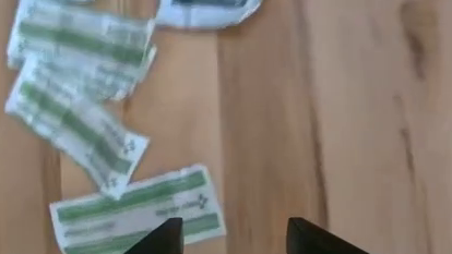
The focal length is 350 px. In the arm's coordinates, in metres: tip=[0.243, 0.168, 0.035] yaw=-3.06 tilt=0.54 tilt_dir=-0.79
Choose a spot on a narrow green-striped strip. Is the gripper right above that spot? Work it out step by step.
Narrow green-striped strip: pixel (157, 192)
Where the gripper would land: (269, 217)
Error right in the image ≈ -0.051 m
Error up in the image ≈ 0.011 m
Image right, in the arm's axes = (cos(yaw), sin(yaw)) = (cos(-3.06), sin(-3.06)) = (-0.997, -0.082)
Image up, in the arm's axes = (-sin(yaw), cos(yaw)) = (0.082, -0.997)
Move = error right · image right + error up · image up = -0.051 · (-0.997, -0.082) + 0.011 · (0.082, -0.997) = (0.052, -0.007) m
New position = tip + move = (0.243, 0.168) + (0.052, -0.007) = (0.295, 0.161) m
Distance to move = √(0.052² + (-0.007)²) = 0.052 m
Lined up (within 0.02 m)? 0.052 ≥ 0.02, so no
